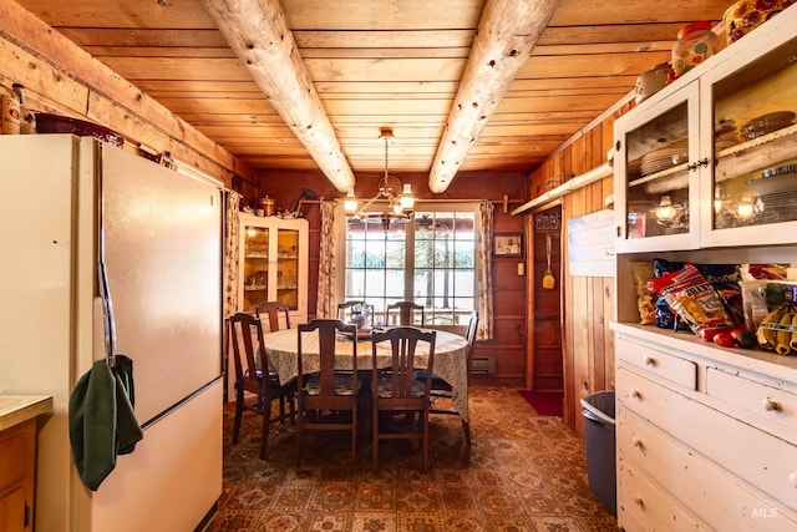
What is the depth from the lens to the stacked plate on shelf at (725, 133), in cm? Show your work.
Edge pixels: (723, 118), (723, 149)
Actual size across the view ≈ 11.0 cm
Apparent size = 149 - 118 = 31 px
Focal length ≈ 360 px
Depth = focal length * actual size / apparent size = 360 * 11.0 / 31 = 127.7 cm
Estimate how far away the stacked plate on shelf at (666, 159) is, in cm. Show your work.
Edge pixels: (640, 167), (687, 149)
Actual size across the view ≈ 22.3 cm
Apparent size = sqrt((687 - 640)^2 + (167 - 149)^2) = 50 px
Depth = focal length * actual size / apparent size = 360 * 22.3 / 50 = 160.6 cm
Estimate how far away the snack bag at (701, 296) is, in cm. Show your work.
Edge pixels: (648, 288), (740, 288)
Actual size across the view ≈ 38.7 cm
Apparent size = 740 - 648 = 92 px
Depth = focal length * actual size / apparent size = 360 * 38.7 / 92 = 151.4 cm
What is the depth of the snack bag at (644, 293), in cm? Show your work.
Edge pixels: (641, 261), (647, 324)
Actual size across the view ≈ 30.6 cm
Apparent size = sqrt((647 - 641)^2 + (324 - 261)^2) = 63 px
Depth = focal length * actual size / apparent size = 360 * 30.6 / 63 = 174.9 cm
